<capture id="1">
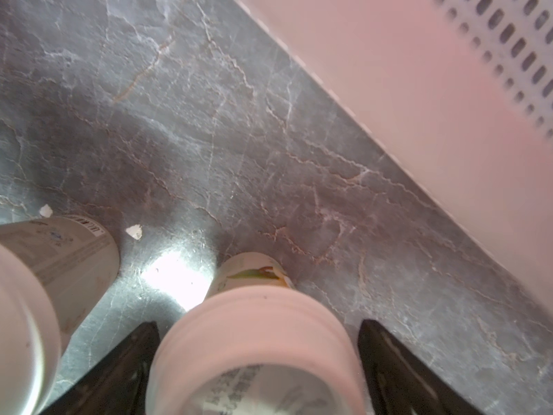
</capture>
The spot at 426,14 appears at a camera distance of 12.3 cm.
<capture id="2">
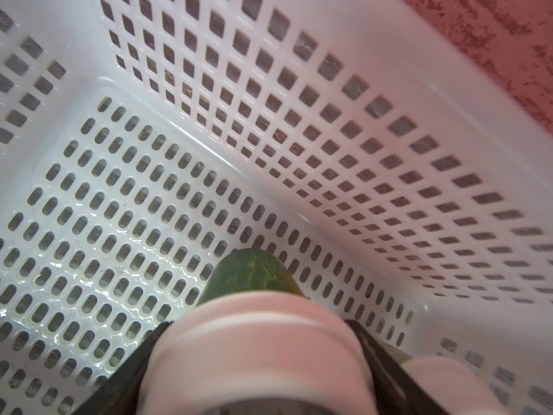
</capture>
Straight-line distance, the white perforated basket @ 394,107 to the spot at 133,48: 11.8 cm.
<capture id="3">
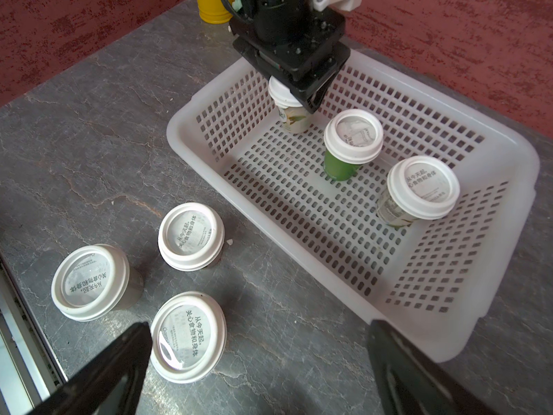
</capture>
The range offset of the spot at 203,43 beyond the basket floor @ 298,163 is 12.0 cm.
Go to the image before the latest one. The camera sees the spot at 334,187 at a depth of 12.3 cm.
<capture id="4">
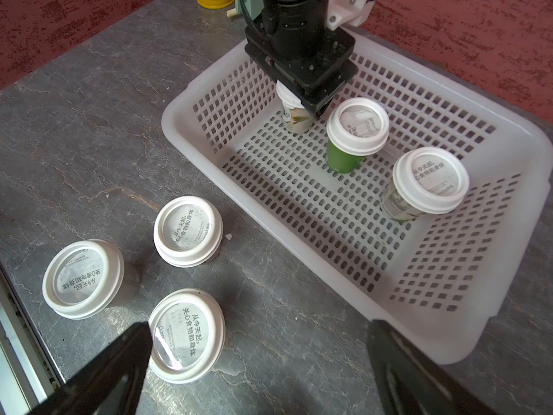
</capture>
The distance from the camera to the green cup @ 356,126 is 29.4 cm.
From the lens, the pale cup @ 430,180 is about 27.4 cm away.
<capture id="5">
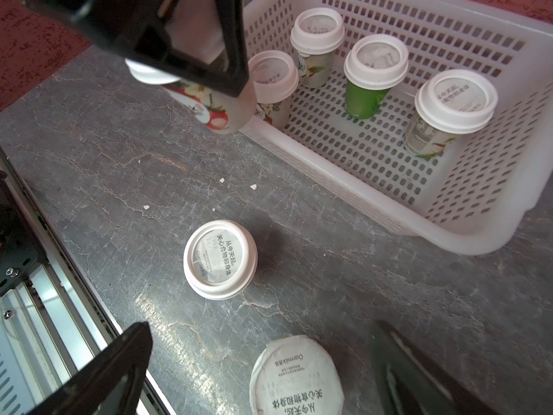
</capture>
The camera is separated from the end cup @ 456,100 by 27.1 cm.
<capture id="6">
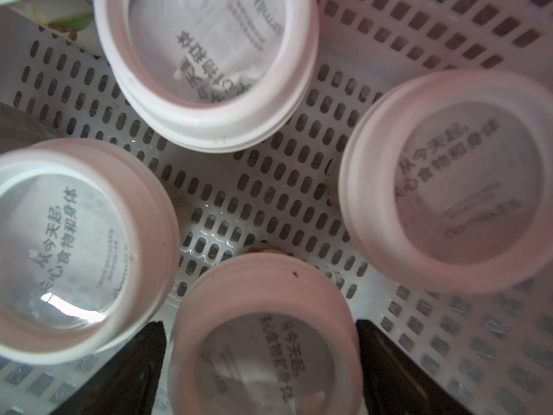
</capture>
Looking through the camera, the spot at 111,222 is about 7.5 cm away.
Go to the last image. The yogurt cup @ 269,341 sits 8.1 cm from the camera.
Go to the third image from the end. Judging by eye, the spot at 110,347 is 7.5 cm from the camera.
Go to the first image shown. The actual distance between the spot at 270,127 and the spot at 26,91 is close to 12.6 cm.
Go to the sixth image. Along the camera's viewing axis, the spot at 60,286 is 7.5 cm out.
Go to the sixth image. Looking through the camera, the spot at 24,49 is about 13.1 cm away.
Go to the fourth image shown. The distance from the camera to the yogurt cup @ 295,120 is 34.0 cm.
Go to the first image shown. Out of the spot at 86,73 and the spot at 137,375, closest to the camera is the spot at 137,375.
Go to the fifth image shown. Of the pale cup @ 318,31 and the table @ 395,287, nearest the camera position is the table.
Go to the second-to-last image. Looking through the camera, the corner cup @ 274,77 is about 30.4 cm away.
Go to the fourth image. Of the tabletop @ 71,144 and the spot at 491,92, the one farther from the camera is the spot at 491,92.
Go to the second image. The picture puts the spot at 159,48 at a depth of 9.8 cm.
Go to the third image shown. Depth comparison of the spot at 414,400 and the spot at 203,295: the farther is the spot at 203,295.
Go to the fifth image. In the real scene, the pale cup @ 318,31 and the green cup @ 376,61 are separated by 9.2 cm, point to point.
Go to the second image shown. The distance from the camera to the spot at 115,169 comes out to 12.9 cm.
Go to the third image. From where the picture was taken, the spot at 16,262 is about 29.2 cm away.
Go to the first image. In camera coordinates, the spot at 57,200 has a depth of 11.7 cm.
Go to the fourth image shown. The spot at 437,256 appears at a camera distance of 26.7 cm.
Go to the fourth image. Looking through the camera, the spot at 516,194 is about 24.3 cm away.
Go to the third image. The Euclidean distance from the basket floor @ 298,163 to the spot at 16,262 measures 42.6 cm.
